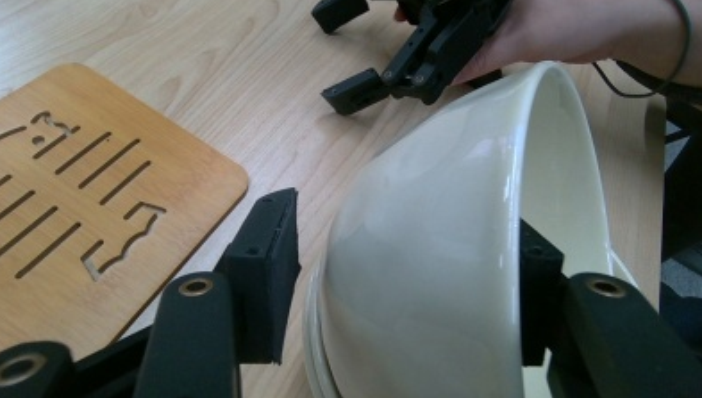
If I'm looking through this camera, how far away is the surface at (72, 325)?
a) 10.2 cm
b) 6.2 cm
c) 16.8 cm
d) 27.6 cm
c

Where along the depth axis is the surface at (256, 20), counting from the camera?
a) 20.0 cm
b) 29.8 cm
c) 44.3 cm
b

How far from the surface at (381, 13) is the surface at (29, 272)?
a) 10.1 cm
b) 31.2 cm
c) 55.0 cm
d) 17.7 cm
b

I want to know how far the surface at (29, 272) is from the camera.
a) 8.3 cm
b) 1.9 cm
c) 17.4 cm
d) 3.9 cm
c

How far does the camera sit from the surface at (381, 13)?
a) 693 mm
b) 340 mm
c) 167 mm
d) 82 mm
b

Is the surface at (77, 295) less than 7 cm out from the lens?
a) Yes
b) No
b

